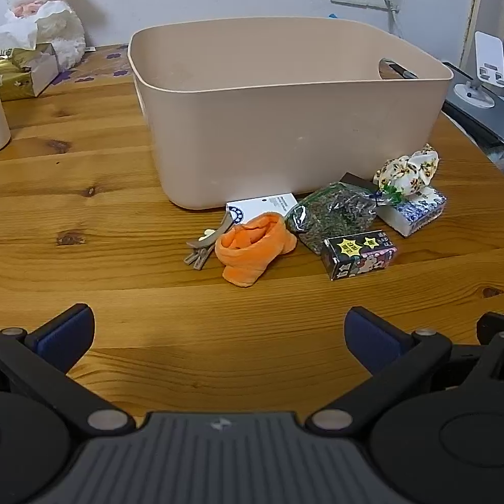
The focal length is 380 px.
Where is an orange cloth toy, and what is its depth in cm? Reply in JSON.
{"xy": [247, 249], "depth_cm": 26.0}
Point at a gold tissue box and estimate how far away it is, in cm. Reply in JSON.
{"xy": [22, 73], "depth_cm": 50.4}
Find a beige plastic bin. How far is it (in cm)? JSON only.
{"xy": [255, 105], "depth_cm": 25.6}
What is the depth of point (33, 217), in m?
0.325
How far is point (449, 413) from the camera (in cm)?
5.4
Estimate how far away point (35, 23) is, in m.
0.506
